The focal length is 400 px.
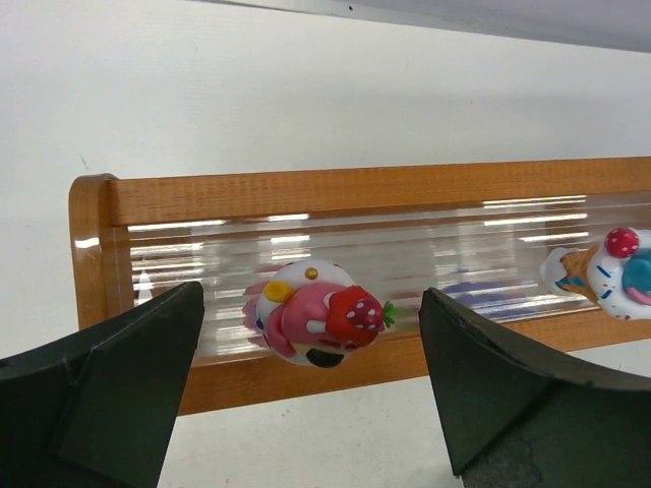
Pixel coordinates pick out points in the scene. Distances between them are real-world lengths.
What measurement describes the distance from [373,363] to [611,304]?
0.354ft

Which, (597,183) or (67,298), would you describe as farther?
(67,298)

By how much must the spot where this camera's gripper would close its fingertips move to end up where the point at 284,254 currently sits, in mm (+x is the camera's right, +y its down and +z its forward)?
(-15, -14, 57)

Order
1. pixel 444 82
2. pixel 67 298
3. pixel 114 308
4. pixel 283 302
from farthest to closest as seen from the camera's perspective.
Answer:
1. pixel 444 82
2. pixel 67 298
3. pixel 114 308
4. pixel 283 302

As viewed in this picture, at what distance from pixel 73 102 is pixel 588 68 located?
26.57 inches

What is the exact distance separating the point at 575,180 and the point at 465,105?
1.115ft

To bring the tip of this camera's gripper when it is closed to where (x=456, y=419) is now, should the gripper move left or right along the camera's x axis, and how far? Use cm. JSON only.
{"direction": "right", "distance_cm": 4.1}

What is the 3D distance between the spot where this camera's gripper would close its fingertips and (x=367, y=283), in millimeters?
70

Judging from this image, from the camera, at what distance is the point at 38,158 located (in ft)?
1.39

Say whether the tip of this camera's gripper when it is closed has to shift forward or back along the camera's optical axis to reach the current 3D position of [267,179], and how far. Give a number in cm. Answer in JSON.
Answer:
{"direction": "forward", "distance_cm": 3.7}

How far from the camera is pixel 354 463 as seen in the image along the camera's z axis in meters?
0.50

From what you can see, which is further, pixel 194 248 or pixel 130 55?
pixel 130 55

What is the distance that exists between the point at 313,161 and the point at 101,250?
1.157 feet

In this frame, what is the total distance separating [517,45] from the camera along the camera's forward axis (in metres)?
0.54

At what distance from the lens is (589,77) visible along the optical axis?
0.57 meters

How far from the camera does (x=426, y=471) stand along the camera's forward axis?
1.709 feet

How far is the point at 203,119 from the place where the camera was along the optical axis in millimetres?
458

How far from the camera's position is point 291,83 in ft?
1.57

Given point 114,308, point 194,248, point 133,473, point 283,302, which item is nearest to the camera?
point 133,473

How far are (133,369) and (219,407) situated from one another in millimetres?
90

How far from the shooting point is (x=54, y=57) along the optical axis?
0.43m

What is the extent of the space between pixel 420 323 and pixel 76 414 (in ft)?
0.36

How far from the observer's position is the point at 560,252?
0.696ft

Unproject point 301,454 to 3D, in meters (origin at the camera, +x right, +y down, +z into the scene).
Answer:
(-0.027, 0.252, 0.486)

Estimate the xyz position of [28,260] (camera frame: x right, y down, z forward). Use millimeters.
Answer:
(-316, 13, 424)

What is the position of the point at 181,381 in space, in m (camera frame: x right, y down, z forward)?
(-0.046, 0.043, 0.128)

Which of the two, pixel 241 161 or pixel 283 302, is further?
pixel 241 161
